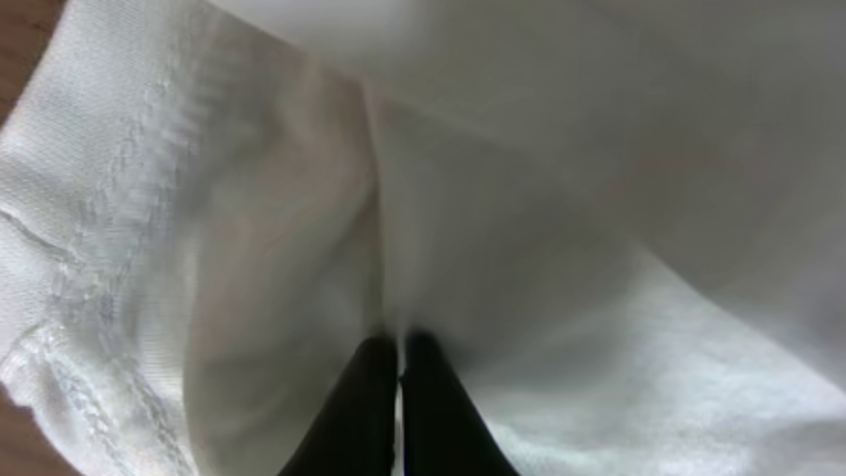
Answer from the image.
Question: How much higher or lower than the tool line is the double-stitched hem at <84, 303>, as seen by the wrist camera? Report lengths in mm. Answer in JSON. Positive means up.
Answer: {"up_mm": 15}

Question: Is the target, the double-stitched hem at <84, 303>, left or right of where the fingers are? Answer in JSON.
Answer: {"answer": "left"}

